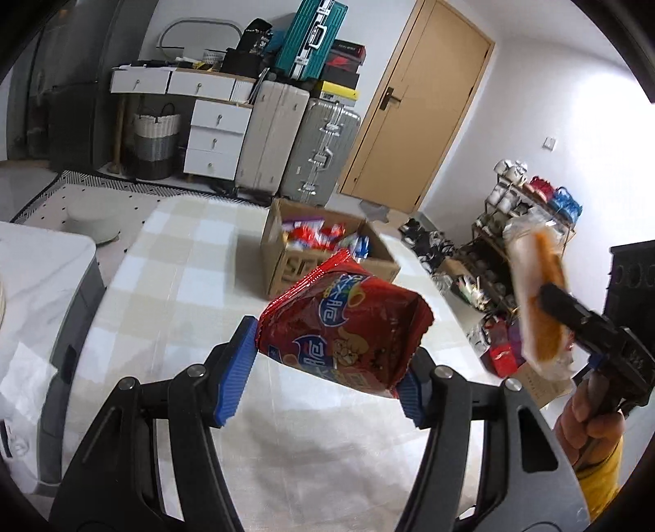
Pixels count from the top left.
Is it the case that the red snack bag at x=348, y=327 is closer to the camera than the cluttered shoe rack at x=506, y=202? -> Yes
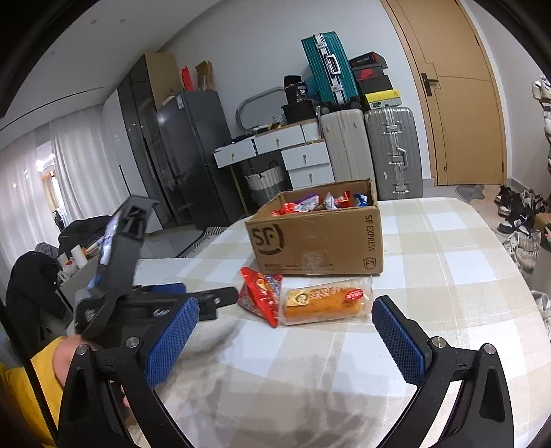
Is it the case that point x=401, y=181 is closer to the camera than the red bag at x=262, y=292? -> No
